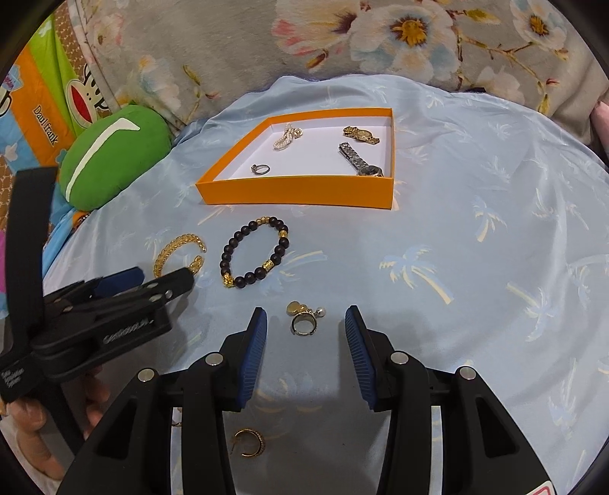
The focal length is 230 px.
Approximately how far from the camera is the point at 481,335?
0.104 metres

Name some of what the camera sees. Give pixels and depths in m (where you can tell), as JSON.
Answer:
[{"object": "colourful printed sheet", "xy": [41, 107]}, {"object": "black bead bracelet", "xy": [253, 253]}, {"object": "blue palm-print cloth", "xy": [475, 266], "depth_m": 0.135}, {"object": "gold hoop earring", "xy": [249, 441]}, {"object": "orange box", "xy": [297, 190], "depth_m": 0.203}, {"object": "green cushion", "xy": [114, 157], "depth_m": 0.392}]

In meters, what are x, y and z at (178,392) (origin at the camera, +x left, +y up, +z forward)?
(0.044, -0.048, 0.064)

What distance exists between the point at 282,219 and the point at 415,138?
8.28 inches

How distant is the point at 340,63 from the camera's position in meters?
0.349

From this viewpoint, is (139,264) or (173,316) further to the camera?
(139,264)

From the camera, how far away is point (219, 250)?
0.198 meters

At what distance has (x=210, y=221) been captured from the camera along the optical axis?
23.2 cm

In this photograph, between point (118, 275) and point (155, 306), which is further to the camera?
point (118, 275)

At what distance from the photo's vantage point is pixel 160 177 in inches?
14.16

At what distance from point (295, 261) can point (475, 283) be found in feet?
0.426

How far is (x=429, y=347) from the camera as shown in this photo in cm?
11.1

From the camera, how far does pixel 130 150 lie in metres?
0.413

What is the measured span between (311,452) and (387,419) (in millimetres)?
41

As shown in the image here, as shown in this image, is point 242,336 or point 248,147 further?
point 248,147

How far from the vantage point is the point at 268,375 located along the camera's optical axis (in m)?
0.120

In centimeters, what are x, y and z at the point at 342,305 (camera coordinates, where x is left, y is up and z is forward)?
(-2.2, -3.0, 14.1)

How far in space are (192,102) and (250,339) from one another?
2.009 feet
